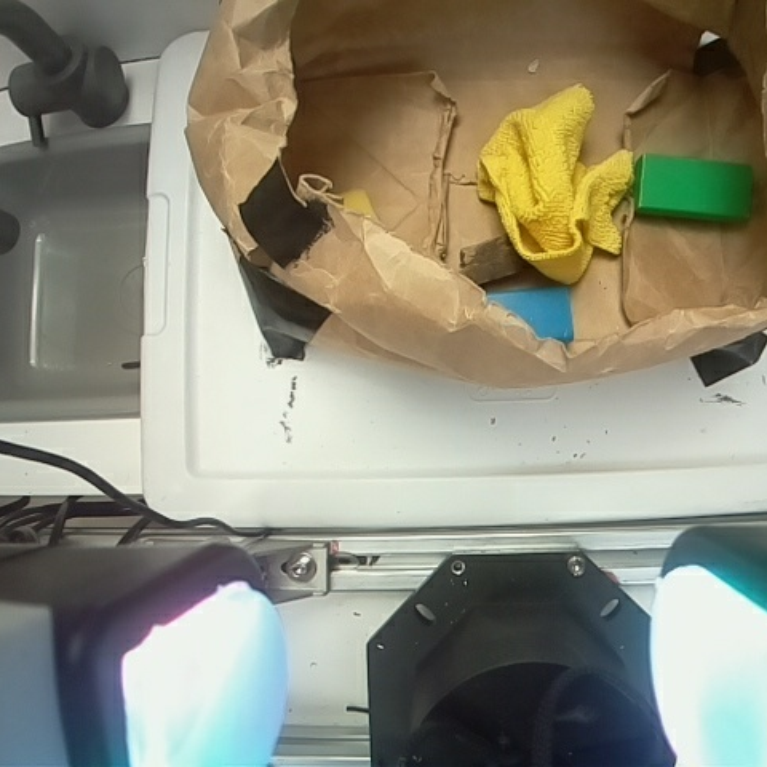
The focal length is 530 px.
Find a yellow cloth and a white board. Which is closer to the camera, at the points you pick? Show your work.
Yellow cloth: at (555, 174), depth: about 24.8 cm
White board: at (521, 441), depth: about 28.6 cm
Comparison: 24.8 < 28.6
Closer to the camera: yellow cloth
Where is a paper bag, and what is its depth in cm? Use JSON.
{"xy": [390, 290], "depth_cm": 17.2}
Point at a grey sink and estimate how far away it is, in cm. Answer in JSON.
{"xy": [48, 270], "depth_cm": 36.9}
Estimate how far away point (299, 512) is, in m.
0.28
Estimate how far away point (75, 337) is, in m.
0.37
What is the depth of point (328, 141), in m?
0.30
